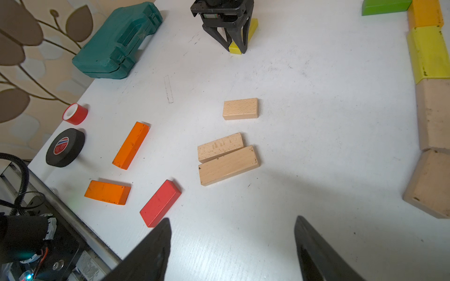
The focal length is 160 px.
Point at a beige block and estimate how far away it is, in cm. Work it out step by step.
Pixel: (238, 162)
Edge pixels: (199, 176), (256, 155)
Size in pixels = √((256 − 199)² + (176 − 155)²) = 61 px
Actual size ≈ 9.0 cm
Distance = focal length × actual size / size in pixels = 160 × 9.0 / 61 = 23.6 cm
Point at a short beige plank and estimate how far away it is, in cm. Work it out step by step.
Pixel: (241, 108)
Edge pixels: (223, 110), (257, 107)
Size in pixels = √((257 − 223)² + (110 − 107)²) = 34 px
Actual size ≈ 6.0 cm
Distance = focal length × actual size / size in pixels = 160 × 6.0 / 34 = 28.2 cm
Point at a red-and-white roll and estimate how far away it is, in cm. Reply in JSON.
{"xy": [75, 113], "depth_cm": 41.8}
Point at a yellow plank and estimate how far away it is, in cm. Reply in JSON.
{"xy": [233, 48], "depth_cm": 34.6}
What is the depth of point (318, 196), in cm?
19.7
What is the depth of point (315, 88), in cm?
26.2
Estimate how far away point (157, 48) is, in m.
0.470
